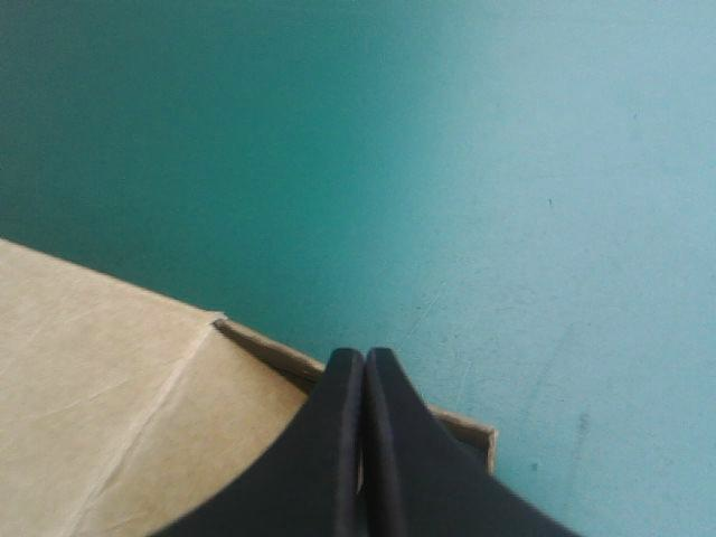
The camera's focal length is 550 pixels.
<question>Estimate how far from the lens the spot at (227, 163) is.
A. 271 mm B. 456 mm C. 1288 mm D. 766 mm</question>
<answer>B</answer>
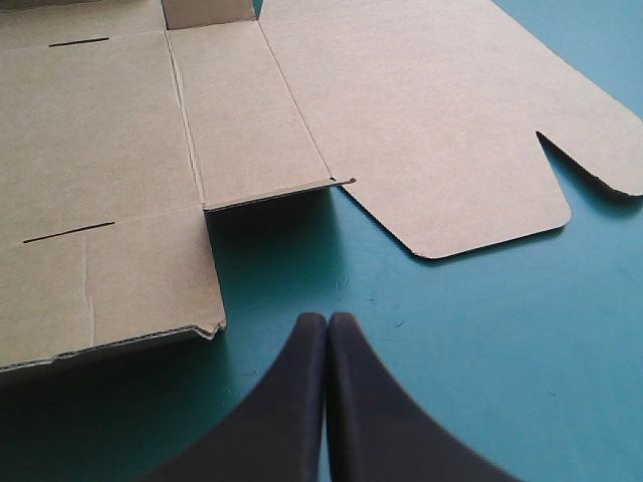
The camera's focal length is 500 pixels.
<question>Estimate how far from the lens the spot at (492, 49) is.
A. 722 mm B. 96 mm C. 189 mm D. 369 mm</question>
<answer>D</answer>
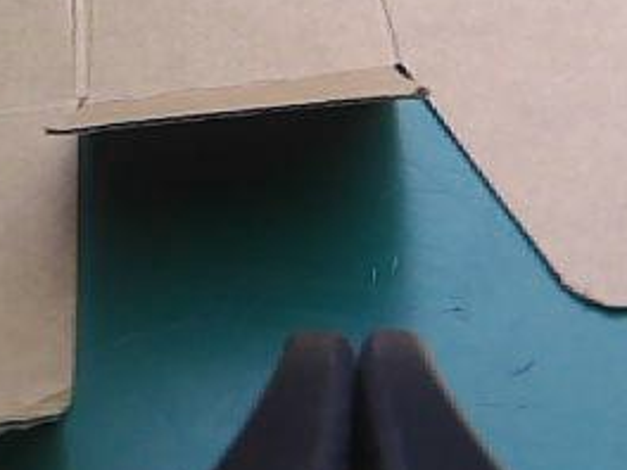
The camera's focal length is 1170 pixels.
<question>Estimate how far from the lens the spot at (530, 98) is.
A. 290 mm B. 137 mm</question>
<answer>A</answer>
